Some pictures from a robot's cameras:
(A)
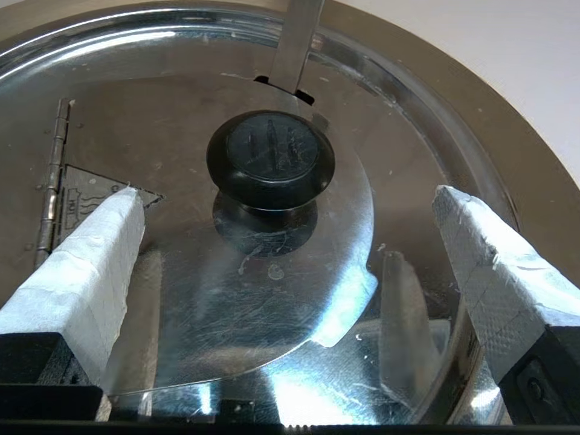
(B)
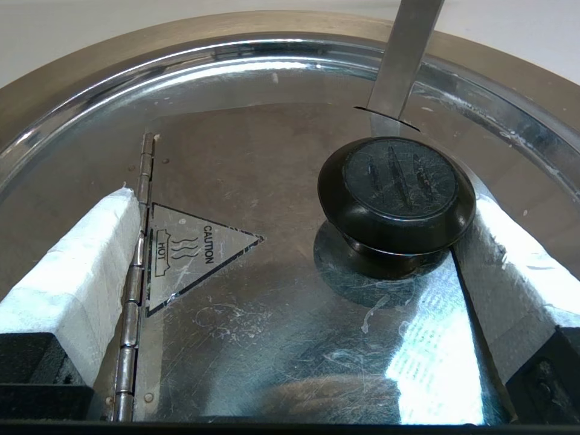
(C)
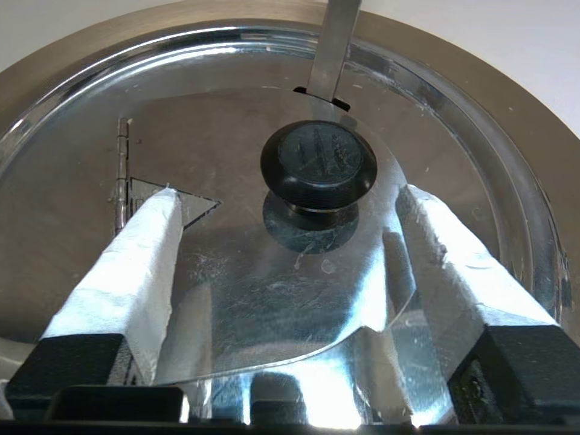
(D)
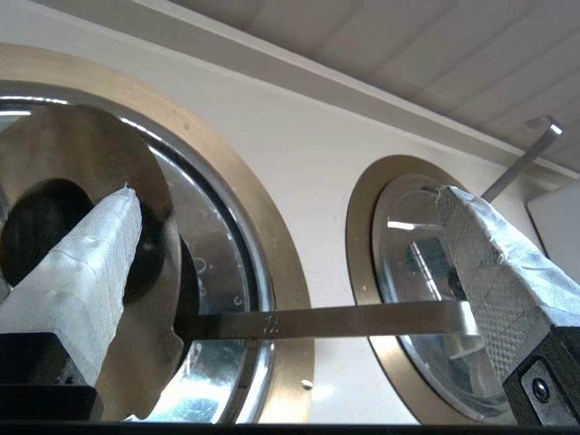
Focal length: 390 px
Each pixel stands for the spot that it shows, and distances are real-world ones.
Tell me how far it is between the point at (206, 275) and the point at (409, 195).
about 25.4 cm
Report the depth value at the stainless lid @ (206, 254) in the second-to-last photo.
about 14.6 cm
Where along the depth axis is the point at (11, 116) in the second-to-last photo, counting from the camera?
about 17.7 cm
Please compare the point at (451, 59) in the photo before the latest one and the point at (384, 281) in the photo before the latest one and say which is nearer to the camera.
the point at (384, 281) in the photo before the latest one
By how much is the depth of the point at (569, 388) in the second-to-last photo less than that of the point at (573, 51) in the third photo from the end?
14.5 cm
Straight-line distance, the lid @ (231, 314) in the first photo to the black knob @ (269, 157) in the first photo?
about 5.2 cm
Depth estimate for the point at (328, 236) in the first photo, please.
about 14.6 cm
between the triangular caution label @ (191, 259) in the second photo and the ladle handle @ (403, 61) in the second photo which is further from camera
the ladle handle
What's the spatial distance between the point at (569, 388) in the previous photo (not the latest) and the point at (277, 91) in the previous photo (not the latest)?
about 16.9 cm
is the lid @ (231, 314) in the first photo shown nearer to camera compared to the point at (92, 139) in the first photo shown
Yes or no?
yes
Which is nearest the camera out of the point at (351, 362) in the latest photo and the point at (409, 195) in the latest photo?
the point at (351, 362) in the latest photo
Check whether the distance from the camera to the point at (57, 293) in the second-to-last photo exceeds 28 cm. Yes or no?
no
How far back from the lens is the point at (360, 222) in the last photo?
about 36.3 cm
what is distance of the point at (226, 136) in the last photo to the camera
about 31.9 cm
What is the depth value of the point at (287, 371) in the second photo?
about 11.4 cm
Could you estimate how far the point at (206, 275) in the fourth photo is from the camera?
about 24.7 cm
